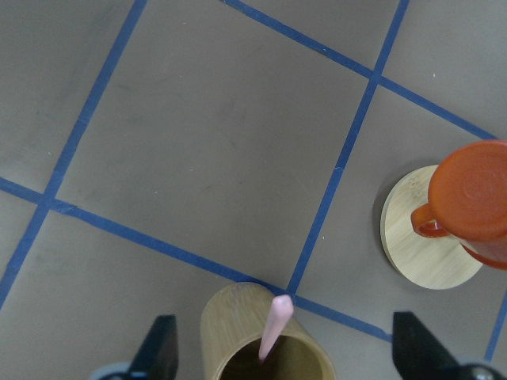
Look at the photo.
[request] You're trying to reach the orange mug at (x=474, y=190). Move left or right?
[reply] right
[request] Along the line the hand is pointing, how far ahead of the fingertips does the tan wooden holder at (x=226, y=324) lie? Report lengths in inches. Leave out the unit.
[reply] 3.8
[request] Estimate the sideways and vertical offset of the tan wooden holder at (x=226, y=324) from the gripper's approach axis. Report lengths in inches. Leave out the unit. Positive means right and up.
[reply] [-1.3, -1.8]
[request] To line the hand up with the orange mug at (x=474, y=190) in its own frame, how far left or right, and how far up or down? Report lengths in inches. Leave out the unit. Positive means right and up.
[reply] [4.9, 2.0]
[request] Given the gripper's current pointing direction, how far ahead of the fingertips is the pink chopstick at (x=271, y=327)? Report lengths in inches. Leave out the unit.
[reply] 0.3
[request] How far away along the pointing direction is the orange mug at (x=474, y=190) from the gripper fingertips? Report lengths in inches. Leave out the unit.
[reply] 2.9
